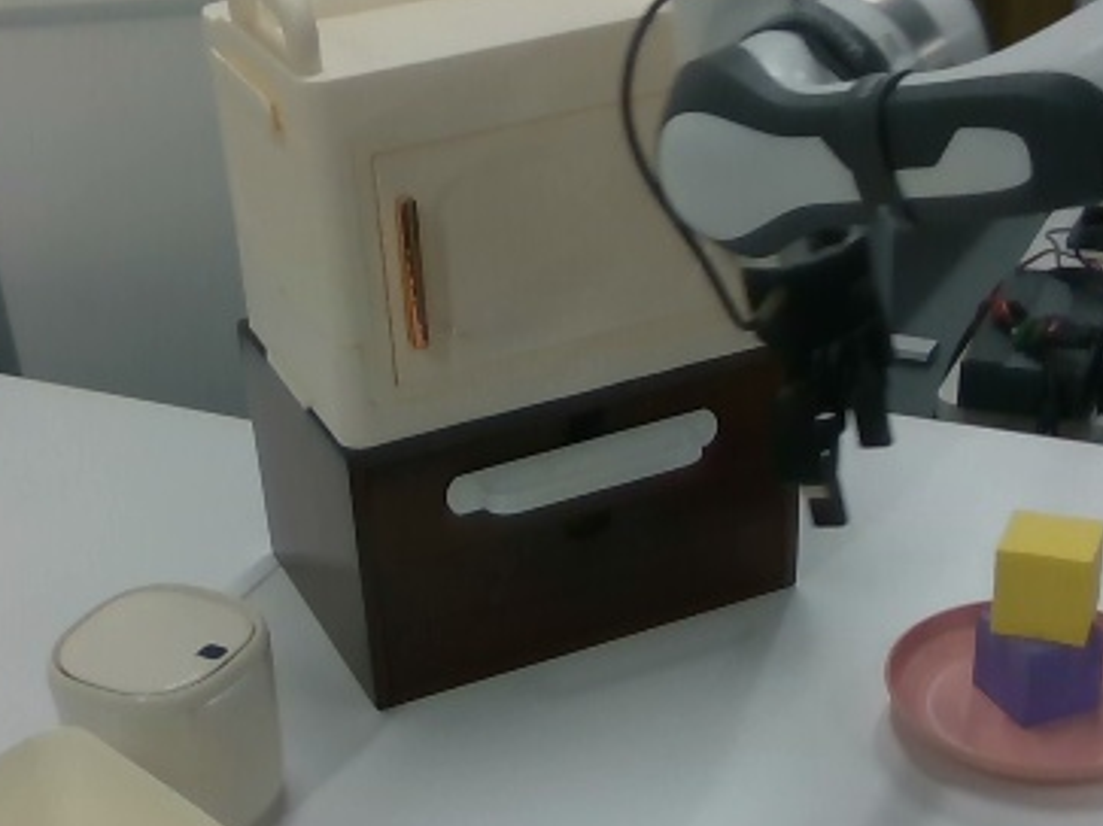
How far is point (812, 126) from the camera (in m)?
0.835
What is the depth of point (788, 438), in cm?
106.3
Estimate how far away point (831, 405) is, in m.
1.089
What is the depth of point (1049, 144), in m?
0.754
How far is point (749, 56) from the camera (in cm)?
88.0
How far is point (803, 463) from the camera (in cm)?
107.4
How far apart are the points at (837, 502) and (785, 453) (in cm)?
5.3
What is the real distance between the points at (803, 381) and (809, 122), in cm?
24.7
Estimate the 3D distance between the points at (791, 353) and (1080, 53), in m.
0.338
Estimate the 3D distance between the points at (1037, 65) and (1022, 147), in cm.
3.3
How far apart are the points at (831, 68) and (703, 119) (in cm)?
6.5
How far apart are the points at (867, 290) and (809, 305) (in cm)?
3.8
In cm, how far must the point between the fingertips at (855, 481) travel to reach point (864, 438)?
4.4
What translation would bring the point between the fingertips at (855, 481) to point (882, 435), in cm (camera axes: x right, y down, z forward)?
2.2, -3.0, 2.3
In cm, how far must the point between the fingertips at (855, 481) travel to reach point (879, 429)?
4.5
